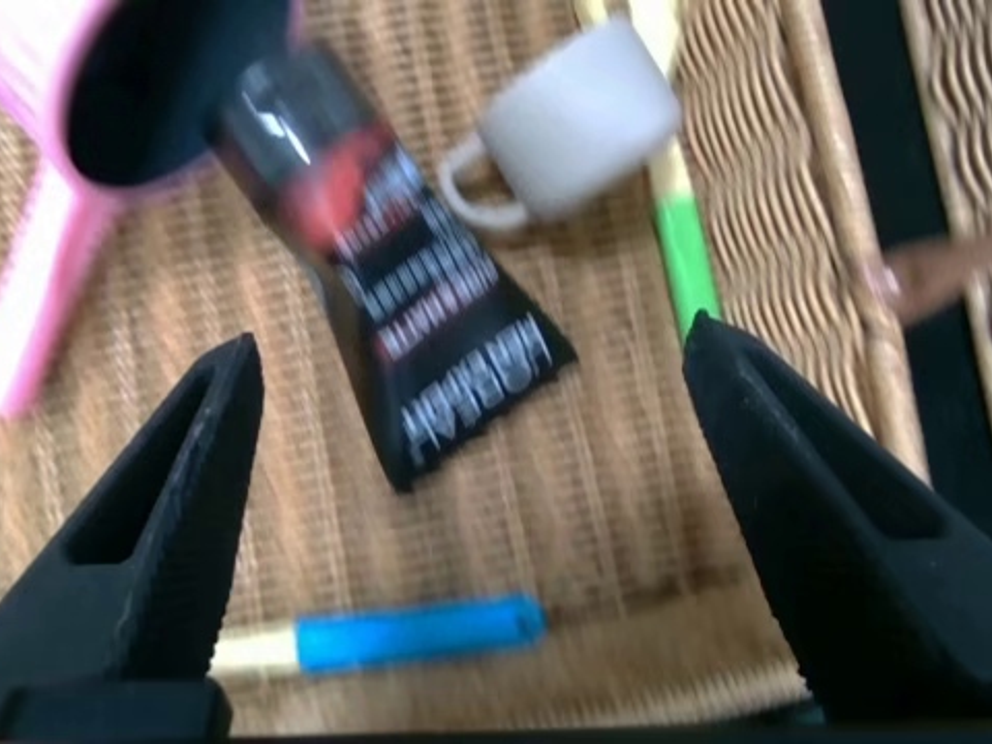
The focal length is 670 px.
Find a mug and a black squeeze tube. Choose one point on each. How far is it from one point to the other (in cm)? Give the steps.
Mug: pixel (581, 120), depth ≈ 19.3 cm
Black squeeze tube: pixel (453, 344), depth ≈ 19.6 cm
Offset in the image plane ≈ 7.4 cm
Depth offset = 19.6 - 19.3 = 0.3 cm
Distance = sqrt(offset in the image plane^2 + depth offset^2) = sqrt(7.4^2 + 0.3^2) = 7.4 cm
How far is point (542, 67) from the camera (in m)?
0.191
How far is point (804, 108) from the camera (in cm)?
19.1
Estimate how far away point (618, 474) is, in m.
0.237
